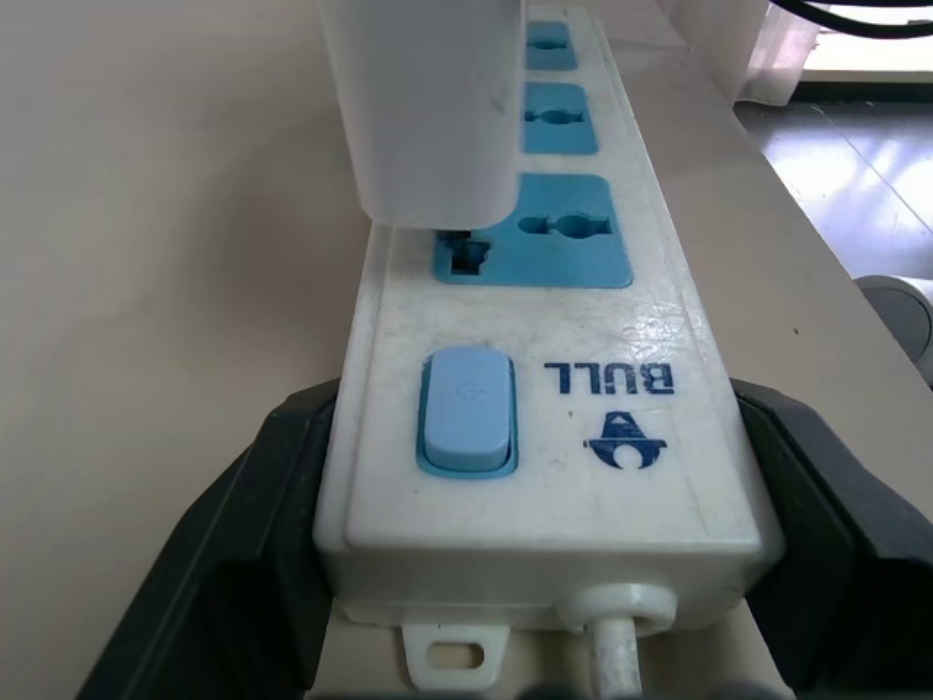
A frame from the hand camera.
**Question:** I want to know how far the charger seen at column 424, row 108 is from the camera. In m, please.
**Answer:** It's 0.068 m away.

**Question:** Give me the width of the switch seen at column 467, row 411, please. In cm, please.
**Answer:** 1.2 cm wide.

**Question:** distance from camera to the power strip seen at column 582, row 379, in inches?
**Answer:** That's 3.3 in.

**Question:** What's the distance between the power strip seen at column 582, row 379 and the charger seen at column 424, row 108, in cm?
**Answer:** Somewhere around 4.2 cm.

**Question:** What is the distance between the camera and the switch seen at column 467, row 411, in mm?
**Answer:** 76 mm or so.

